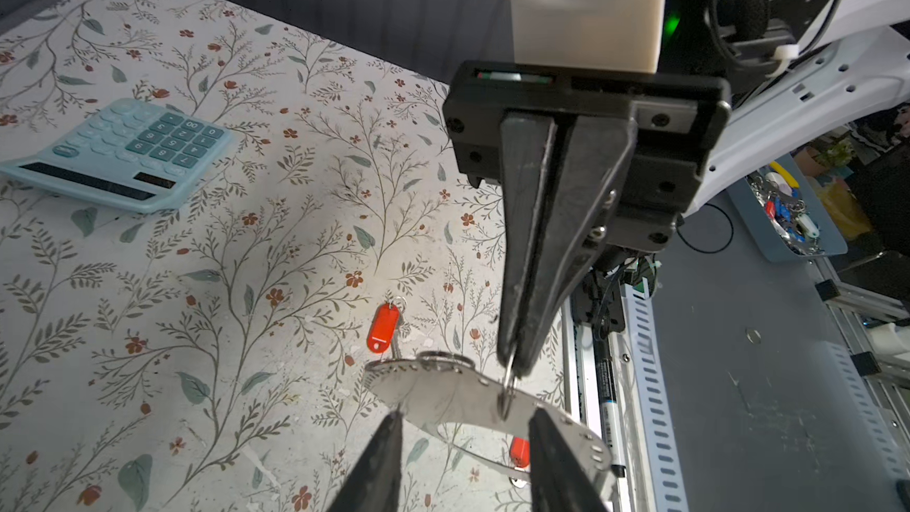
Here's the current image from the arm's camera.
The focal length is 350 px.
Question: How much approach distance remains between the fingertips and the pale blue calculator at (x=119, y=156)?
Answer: 11.1 inches

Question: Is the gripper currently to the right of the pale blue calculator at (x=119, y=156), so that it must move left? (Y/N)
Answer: Y

